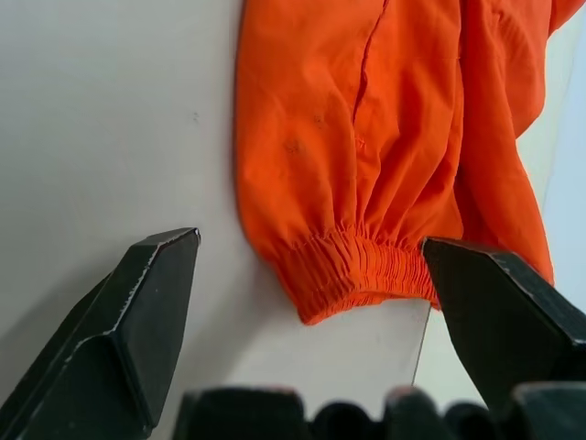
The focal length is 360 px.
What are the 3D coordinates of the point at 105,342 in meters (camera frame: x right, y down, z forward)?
(-0.029, 0.020, 0.057)

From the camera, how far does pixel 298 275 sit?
0.389 feet

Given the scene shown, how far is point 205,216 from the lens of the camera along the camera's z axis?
11.7 cm

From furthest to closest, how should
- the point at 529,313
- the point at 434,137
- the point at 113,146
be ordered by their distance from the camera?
the point at 434,137, the point at 113,146, the point at 529,313

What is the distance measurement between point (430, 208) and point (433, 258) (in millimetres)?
68

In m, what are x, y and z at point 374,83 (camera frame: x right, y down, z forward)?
(0.034, -0.053, 0.139)

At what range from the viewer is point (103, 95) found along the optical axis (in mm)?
94

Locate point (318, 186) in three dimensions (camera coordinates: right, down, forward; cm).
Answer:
(1.0, -1.1, 11.9)

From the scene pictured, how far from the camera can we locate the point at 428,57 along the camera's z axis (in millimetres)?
164

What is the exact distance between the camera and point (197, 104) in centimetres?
11.2

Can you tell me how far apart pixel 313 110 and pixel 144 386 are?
0.089 metres

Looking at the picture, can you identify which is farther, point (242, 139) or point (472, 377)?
point (242, 139)

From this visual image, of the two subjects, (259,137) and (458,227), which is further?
(458,227)

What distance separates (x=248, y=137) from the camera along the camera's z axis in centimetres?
11.8

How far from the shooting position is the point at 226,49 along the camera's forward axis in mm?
117

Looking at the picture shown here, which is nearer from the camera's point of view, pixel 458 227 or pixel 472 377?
pixel 472 377

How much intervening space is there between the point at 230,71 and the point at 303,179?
4.3 cm

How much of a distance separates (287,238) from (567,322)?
0.074 metres

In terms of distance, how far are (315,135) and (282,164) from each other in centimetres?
1.5

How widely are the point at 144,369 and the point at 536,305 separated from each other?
0.069 metres

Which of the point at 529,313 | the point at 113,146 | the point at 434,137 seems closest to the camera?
the point at 529,313

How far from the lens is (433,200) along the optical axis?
16.2cm

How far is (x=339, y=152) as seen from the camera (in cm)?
12.2
